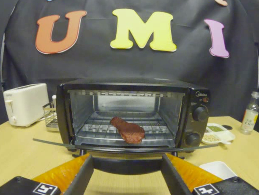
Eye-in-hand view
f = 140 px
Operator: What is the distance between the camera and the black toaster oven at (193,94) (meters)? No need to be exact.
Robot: around 0.26 meters
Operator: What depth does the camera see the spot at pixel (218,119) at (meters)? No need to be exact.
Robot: around 0.58 meters
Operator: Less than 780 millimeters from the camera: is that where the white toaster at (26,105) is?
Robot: yep
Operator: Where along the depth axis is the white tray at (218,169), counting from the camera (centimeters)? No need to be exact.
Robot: around 21 centimeters
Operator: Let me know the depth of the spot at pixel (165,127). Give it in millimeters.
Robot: around 370 millimeters
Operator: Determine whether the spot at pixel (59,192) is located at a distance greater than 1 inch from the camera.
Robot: yep
